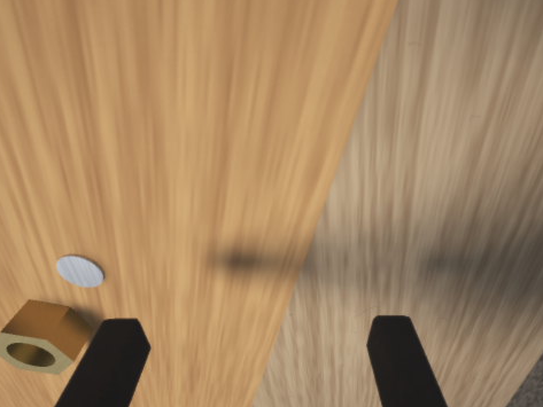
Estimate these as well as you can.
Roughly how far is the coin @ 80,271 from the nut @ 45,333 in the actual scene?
approx. 4 centimeters
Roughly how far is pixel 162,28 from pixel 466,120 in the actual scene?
approx. 10 centimeters
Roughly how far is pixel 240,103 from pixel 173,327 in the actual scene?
approx. 14 centimeters
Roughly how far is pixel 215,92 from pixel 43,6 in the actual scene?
approx. 5 centimeters
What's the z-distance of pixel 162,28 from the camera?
approx. 9 centimeters
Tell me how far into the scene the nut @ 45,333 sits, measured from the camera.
approx. 16 centimeters
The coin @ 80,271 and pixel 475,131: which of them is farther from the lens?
the coin @ 80,271
